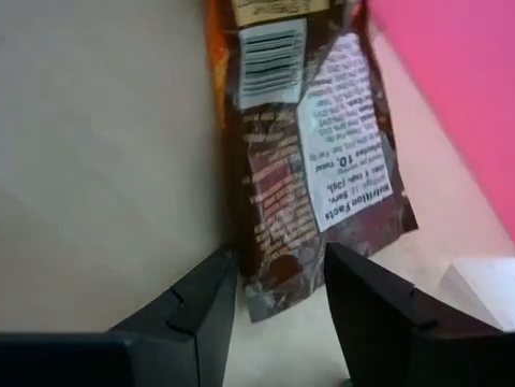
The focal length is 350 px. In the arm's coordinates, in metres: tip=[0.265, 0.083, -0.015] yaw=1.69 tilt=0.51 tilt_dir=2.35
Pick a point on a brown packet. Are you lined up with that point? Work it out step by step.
Brown packet: pixel (315, 194)
Spot straight below the gripper: (280, 257)
Error right in the picture ≈ 0.010 m
Error up in the picture ≈ 0.020 m
Picture right, in the arm's axes = (cos(yaw), sin(yaw)) = (cos(1.69), sin(1.69)) = (-0.119, 0.993)
Picture up, in the arm's axes = (-sin(yaw), cos(yaw)) = (-0.993, -0.119)
Move = error right × picture right + error up × picture up = 0.010 × (-0.119, 0.993) + 0.020 × (-0.993, -0.119) = (-0.021, 0.008) m
New position = tip + move = (0.265, 0.083) + (-0.021, 0.008) = (0.244, 0.091) m
Distance to move = √((-0.021)² + 0.008²) = 0.022 m
Lined up (within 0.02 m)? 0.022 ≥ 0.02, so no
